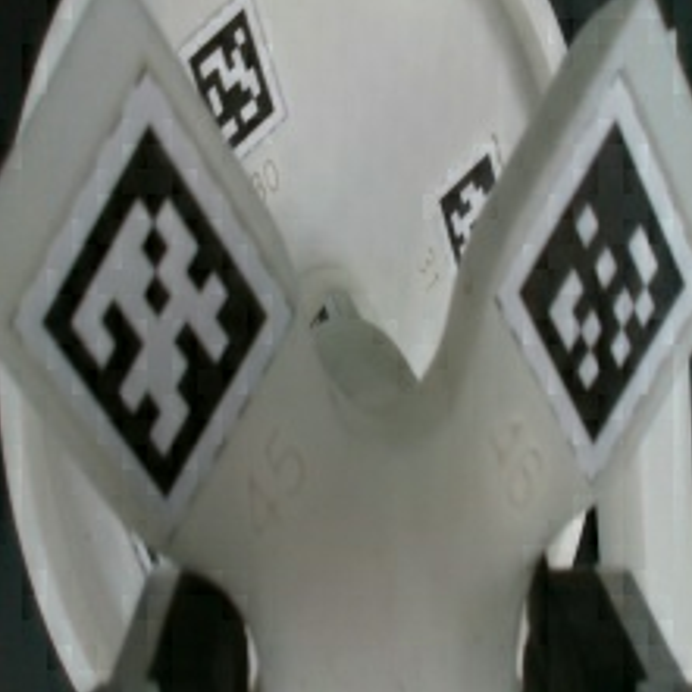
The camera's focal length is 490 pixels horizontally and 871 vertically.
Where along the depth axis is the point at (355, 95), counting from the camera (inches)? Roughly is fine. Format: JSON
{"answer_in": 7}
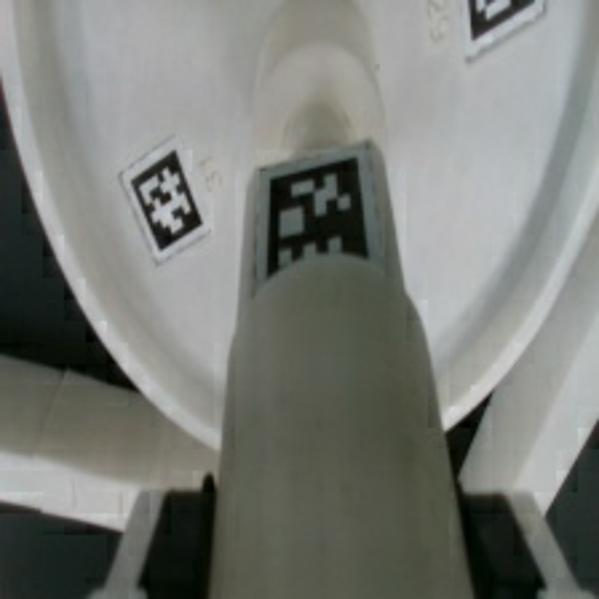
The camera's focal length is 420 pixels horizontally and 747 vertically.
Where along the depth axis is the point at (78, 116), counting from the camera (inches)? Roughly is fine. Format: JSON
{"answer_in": 6}
